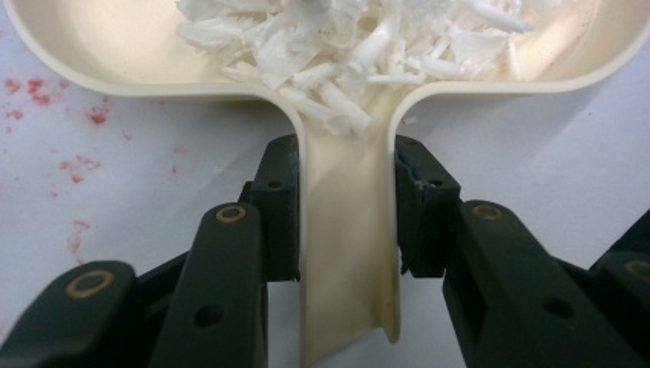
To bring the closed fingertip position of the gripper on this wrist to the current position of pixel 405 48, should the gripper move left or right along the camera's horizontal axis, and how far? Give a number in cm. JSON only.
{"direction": "right", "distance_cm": 1.8}

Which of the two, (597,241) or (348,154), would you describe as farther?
(597,241)

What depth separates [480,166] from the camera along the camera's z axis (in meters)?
0.114

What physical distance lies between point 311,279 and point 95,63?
0.088 metres

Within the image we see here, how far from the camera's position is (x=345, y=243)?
0.311 feet

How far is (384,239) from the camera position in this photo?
0.092 m

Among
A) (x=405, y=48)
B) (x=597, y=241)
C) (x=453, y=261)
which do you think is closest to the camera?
(x=453, y=261)

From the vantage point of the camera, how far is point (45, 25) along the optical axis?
8.7cm

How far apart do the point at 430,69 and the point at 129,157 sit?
99 millimetres

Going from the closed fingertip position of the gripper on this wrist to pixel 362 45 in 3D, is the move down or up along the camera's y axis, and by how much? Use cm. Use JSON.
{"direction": "up", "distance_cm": 3.4}

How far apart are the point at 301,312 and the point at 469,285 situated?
4.6cm

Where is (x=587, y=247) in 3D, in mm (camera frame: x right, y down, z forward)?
(94, 23, 118)

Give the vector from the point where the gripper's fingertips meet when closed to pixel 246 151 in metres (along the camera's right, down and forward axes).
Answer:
(-0.031, -0.006, 0.003)

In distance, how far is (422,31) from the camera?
0.094 m

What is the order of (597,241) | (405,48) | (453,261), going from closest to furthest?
(453,261) < (405,48) < (597,241)

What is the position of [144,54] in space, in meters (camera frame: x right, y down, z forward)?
(-0.054, -0.039, 0.098)

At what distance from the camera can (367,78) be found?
0.305 feet

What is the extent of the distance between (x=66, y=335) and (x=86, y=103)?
0.296 feet

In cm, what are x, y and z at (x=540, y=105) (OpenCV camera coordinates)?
(7.3, -2.7, 11.2)

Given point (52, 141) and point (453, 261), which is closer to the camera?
point (453, 261)

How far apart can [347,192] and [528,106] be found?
0.071 m

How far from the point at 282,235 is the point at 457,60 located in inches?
2.82

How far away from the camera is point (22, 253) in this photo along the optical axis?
0.365ft

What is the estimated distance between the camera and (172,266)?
0.063 meters

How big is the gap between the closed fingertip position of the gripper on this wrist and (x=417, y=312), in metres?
0.058

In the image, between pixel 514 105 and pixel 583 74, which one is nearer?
pixel 583 74

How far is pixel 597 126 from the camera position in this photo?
114 mm
